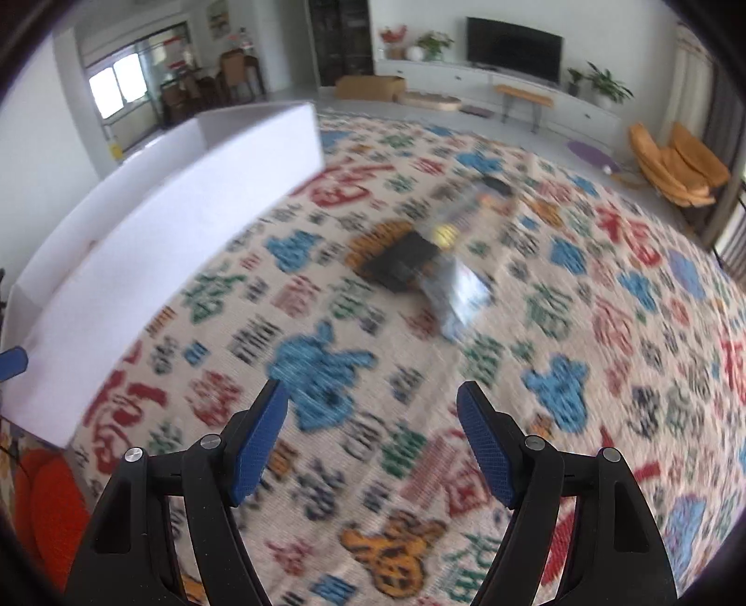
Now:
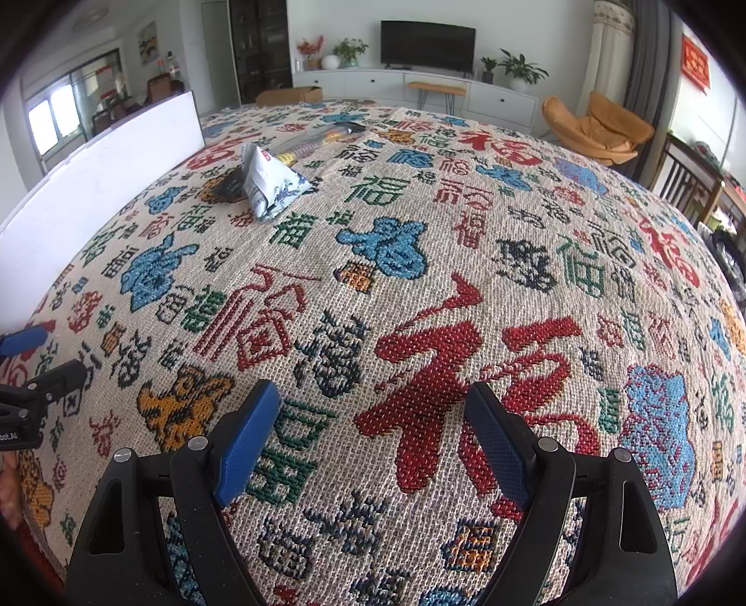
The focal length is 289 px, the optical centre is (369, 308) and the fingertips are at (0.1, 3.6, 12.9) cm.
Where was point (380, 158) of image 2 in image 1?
[540, 252]
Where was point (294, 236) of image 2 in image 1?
[485, 371]
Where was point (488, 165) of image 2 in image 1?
[626, 270]
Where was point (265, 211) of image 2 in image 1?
[452, 329]
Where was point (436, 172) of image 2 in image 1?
[590, 284]
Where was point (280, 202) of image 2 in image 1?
[465, 319]
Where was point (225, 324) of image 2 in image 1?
[431, 471]
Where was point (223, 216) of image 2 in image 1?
[393, 314]
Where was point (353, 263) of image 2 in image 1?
[537, 414]
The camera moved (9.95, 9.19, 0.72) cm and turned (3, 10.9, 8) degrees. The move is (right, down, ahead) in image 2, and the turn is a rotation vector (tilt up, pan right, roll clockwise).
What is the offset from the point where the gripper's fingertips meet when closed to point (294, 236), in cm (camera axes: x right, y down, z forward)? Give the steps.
In image 1: (485, 371)
Lens distortion: too large to triangulate
Depth ≈ 18.6 cm
Right of the camera ≈ -5.0 cm
Down from the camera ≈ -4.9 cm
From the fingertips = (right, down, depth) - fingertips = (-5.0, -4.9, 18.6) - (0.1, 3.6, 12.9) = (-5.1, -8.5, 5.7) cm
Between the fingers? no
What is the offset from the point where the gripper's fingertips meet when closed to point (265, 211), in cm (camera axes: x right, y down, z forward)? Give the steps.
In image 1: (452, 329)
Lens distortion: too large to triangulate
Depth ≈ 19.5 cm
Right of the camera ≈ -7.7 cm
Down from the camera ≈ -7.2 cm
From the fingertips = (right, down, depth) - fingertips = (-7.7, -7.2, 19.5) - (0.1, 3.6, 12.9) = (-7.8, -10.8, 6.6) cm
Between the fingers? no
